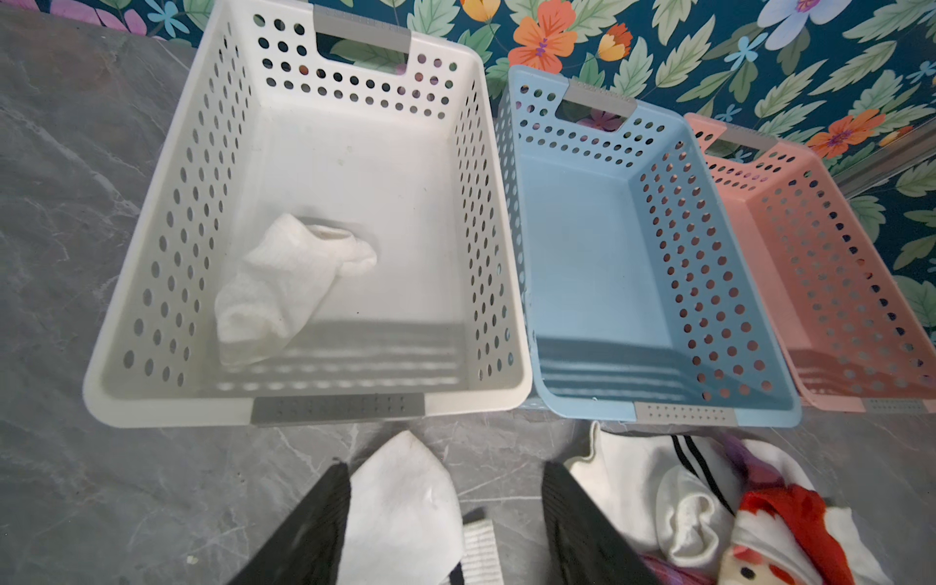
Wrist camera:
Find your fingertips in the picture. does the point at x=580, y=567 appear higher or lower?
Lower
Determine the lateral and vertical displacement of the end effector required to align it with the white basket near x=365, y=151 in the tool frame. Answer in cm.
8.4 cm left, 6.0 cm up
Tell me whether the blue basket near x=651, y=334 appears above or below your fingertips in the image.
Above
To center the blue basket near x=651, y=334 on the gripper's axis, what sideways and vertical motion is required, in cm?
20.1 cm right, 9.5 cm down
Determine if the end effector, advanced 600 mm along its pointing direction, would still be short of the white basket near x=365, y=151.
Nope
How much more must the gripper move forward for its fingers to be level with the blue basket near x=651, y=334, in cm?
21.4 cm
